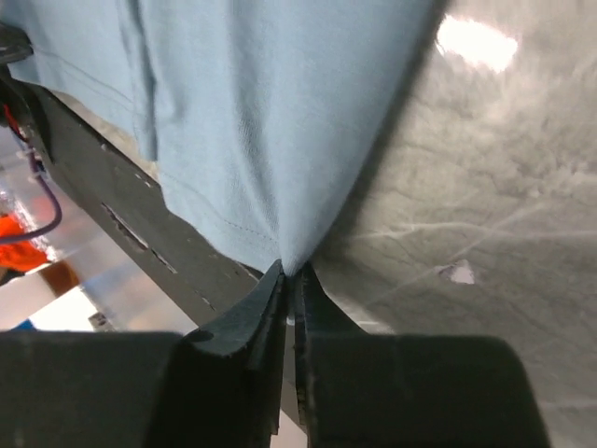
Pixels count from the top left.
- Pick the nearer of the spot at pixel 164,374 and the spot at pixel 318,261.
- The spot at pixel 164,374.
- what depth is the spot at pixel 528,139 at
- Approximately 0.076 m.
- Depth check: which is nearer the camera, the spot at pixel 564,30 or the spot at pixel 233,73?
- The spot at pixel 564,30.
